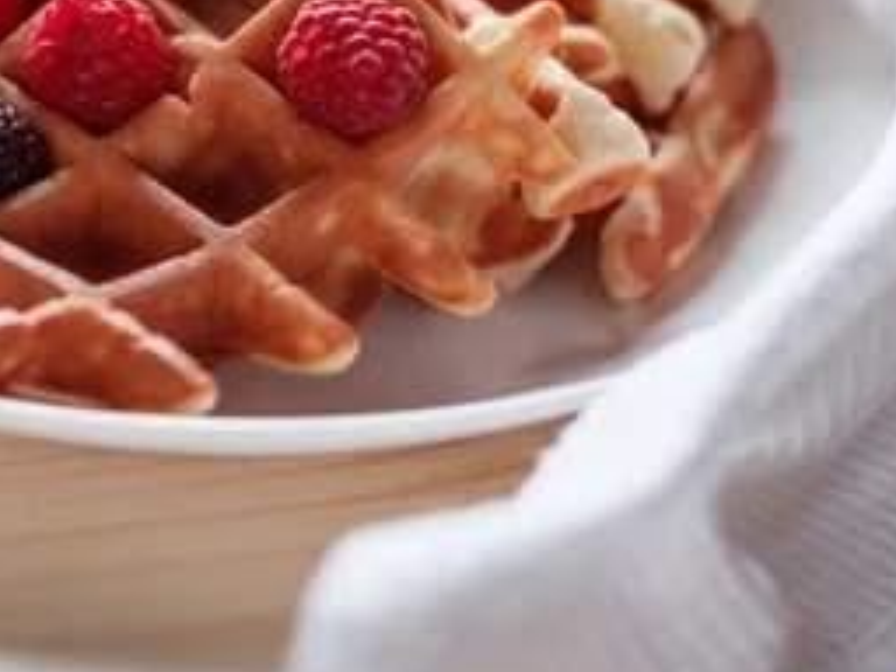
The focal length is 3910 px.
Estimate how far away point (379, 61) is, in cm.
57.4
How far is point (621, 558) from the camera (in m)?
0.498
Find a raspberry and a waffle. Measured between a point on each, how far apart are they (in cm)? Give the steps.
Raspberry: at (96, 57), depth ≈ 58.4 cm
Waffle: at (141, 190), depth ≈ 57.8 cm
Offset in the image plane ≈ 2.1 cm
Depth offset = 58.4 - 57.8 = 0.6 cm
Total distance = sqrt(offset in the image plane^2 + depth offset^2) = sqrt(2.1^2 + 0.6^2) = 2.2 cm
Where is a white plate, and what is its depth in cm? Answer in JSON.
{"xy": [260, 404], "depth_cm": 57.3}
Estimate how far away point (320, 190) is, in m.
0.576
